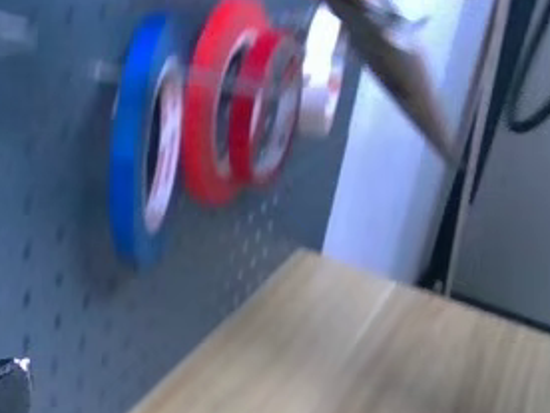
Input: camera to the red-orange roll at 230,94 distance pls
In cm, please. Just the number.
Output: 42.8
Input: how far is the spot at pixel 214,64 from the red-orange roll at 230,94 in real life
In cm, please. Just the number.
Output: 3.3
Input: Next: the spot at pixel 331,264 or the spot at pixel 260,74, which is closer to the camera?
Output: spot at pixel 260,74
Input: At what distance from the camera does the spot at pixel 262,248 appear in cm? Just the number.
Output: 63.7
